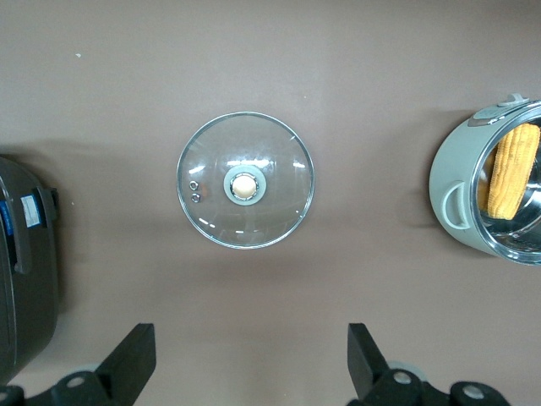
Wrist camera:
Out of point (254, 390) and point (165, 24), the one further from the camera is point (254, 390).
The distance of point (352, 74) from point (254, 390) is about 623 millimetres.
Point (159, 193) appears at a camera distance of 576 millimetres.
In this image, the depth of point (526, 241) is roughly 536 millimetres.
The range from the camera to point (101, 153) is 559 millimetres.
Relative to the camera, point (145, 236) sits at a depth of 588 millimetres.
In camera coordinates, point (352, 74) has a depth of 558 millimetres.
